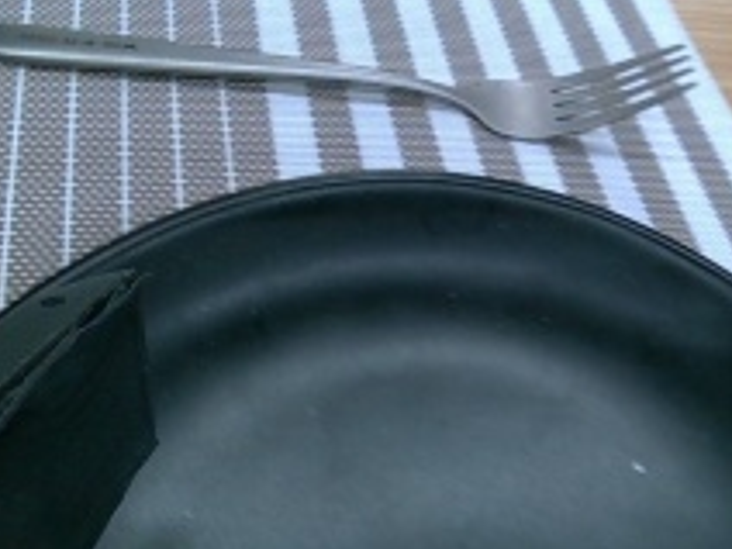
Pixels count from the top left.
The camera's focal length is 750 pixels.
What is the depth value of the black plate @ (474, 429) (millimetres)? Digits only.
156
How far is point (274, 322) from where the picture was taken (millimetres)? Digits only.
154
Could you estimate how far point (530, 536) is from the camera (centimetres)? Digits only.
14.7
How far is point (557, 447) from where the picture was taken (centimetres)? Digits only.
15.7
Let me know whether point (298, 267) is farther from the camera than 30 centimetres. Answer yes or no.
No
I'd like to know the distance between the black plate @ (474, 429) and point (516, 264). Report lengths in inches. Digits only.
1.5
